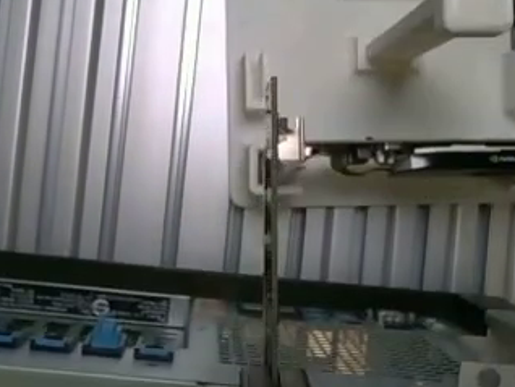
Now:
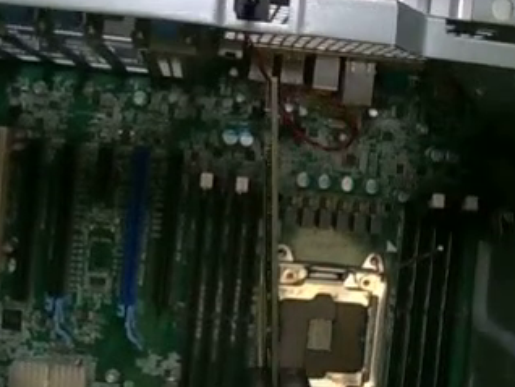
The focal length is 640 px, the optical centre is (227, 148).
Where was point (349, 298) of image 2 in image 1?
out of view
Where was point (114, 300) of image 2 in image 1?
out of view
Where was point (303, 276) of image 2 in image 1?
out of view
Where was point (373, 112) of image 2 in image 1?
hidden
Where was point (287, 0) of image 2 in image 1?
out of view
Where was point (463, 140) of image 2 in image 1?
out of view
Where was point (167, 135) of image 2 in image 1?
out of view
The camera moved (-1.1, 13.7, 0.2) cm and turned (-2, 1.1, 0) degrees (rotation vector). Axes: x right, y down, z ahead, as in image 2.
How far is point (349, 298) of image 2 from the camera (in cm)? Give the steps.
In image 1: out of view, so can't triangulate
Depth by eye ≈ 38.5 cm
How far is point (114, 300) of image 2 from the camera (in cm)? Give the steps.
In image 1: out of view, so can't triangulate
Depth by eye ≈ 37.8 cm
